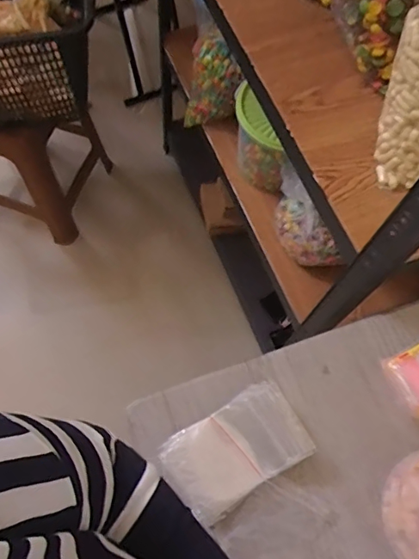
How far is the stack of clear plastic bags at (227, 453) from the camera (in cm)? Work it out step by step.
Endpoints: (176, 492), (293, 409)
Real size ≈ 19.0 cm
Size in pixels = √((293 − 176)² + (492 − 409)²) = 143 px
Focal length ≈ 480 px
Depth = focal length × real size ÷ size in pixels = 480 × 19.0 ÷ 143 = 63.8 cm
